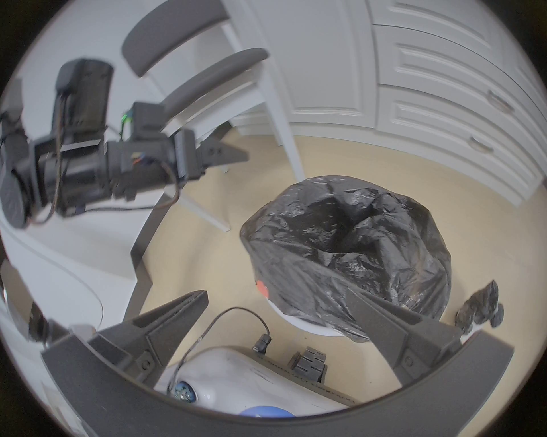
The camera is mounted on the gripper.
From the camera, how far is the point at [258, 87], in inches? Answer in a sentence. The camera sees the point at [258, 87] at a depth of 8 in.
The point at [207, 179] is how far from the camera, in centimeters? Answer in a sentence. The camera is separated from the point at [207, 179] by 82 cm.
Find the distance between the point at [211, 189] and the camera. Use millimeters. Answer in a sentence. Relative to the camera, the point at [211, 189] sits at a depth of 754 mm.
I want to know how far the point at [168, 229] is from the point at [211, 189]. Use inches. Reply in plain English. Straight-line distance, the point at [168, 229] to the point at [211, 189]: 15 in.
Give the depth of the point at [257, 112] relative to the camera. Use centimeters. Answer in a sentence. Measured from the camera, the point at [257, 112] is 65 cm away.
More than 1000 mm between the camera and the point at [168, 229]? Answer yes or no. No.
